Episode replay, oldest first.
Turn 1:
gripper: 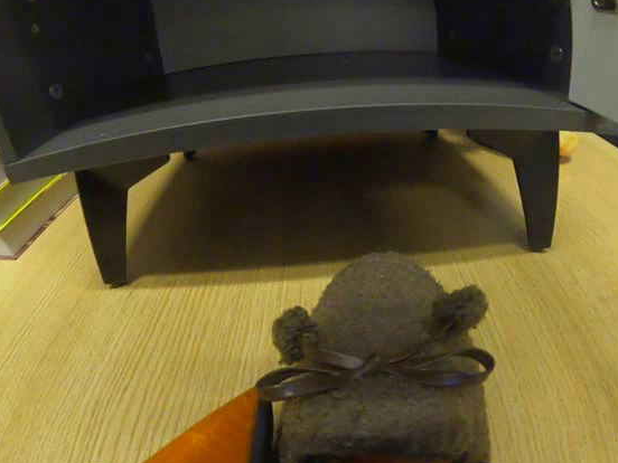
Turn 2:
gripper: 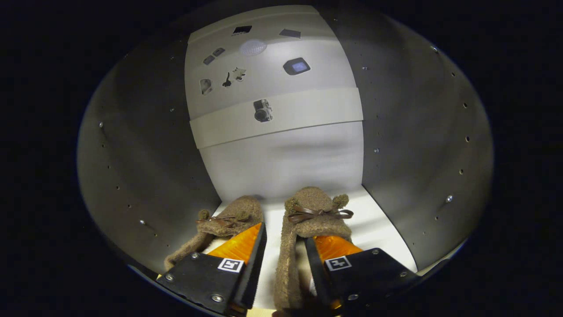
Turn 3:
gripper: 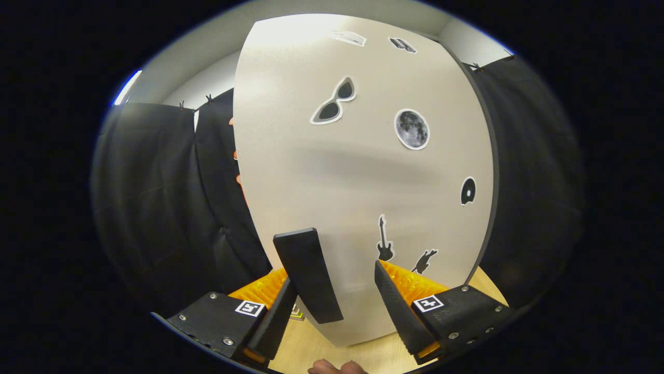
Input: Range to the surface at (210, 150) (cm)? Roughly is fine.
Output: ~71 centimetres
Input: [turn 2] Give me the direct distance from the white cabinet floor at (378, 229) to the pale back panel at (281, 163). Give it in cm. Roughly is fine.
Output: ~22 centimetres
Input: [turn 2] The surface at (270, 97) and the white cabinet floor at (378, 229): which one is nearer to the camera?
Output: The white cabinet floor at (378, 229)
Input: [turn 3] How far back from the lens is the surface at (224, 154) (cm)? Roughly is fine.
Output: ~72 centimetres
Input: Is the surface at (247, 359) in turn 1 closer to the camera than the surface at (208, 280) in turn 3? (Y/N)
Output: Y
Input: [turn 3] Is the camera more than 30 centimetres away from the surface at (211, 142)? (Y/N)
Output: Y
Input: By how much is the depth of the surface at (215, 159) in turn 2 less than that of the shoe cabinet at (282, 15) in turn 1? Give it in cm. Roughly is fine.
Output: 5 centimetres
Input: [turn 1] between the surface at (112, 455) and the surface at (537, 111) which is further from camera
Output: The surface at (537, 111)
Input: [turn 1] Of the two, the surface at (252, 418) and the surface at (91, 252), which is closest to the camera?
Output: The surface at (252, 418)
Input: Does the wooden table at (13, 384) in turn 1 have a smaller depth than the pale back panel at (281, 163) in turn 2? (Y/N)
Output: Y
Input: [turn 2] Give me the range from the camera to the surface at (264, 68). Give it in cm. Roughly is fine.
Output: ~21 centimetres
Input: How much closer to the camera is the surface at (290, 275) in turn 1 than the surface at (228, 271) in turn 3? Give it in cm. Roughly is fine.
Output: 54 centimetres
